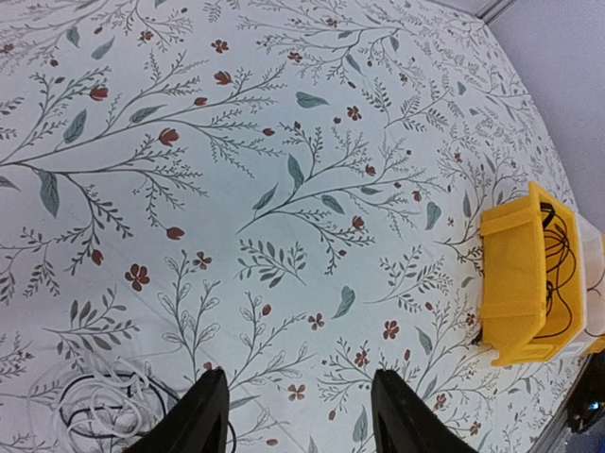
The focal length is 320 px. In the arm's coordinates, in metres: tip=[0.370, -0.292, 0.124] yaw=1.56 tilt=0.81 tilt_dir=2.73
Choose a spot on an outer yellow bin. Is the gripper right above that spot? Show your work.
Outer yellow bin: at (526, 335)
Spot straight below the gripper: (231, 346)
Offset right in the picture: about 0.240 m
Offset up in the picture: about -0.009 m, ignoring height (the point only appears above the landing spot because of the viewpoint)
Picture right, in the arm's axes = (cos(yaw), sin(yaw)) = (cos(1.56), sin(1.56)) = (0.011, 1.000)
Picture up, in the arm's axes = (-sin(yaw), cos(yaw)) = (-1.000, 0.011)
Move = offset right * picture right + offset up * picture up = 0.240 * (0.011, 1.000) + (-0.009) * (-1.000, 0.011) = (0.012, 0.240) m
New position = tip + move = (0.370, -0.292) + (0.012, 0.240) = (0.382, -0.052) m
Distance to move = sqrt(0.012^2 + 0.240^2) = 0.240 m
Lined up (within 0.02 m)? 0.240 >= 0.02, so no
